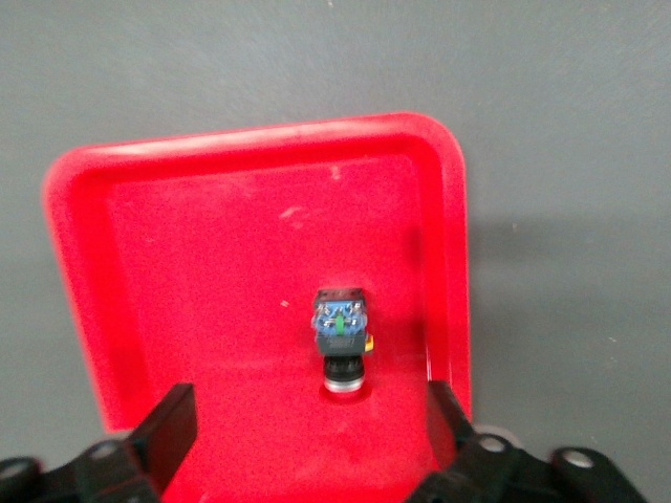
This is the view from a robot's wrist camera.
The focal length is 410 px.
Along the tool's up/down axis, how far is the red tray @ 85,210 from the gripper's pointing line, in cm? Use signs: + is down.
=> -8.3
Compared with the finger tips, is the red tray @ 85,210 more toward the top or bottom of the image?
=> top
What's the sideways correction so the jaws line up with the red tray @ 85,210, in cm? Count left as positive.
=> +15.8
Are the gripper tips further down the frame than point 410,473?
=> no
